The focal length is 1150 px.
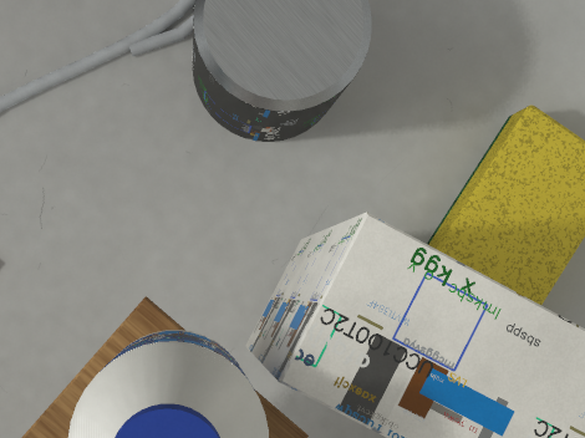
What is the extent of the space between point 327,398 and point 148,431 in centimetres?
8.6

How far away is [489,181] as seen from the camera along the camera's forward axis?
554 millimetres

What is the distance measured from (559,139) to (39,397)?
28.3 cm

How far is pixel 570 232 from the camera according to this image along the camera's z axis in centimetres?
55.6

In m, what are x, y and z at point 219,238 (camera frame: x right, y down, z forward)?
(-0.036, 0.010, 0.577)

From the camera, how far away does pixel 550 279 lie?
0.554 metres

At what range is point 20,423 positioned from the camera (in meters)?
0.563

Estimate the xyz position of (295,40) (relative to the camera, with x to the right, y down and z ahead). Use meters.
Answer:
(0.001, -0.073, 0.475)

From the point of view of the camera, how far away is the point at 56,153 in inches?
22.54

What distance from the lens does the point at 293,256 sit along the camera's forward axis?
57.1 centimetres

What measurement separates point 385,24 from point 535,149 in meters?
0.102

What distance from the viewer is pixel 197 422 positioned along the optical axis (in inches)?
11.36

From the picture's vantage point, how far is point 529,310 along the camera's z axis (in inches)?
14.44

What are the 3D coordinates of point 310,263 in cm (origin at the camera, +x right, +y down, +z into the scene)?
(0.7, 1.8, 46.2)

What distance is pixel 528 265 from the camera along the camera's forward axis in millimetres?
553
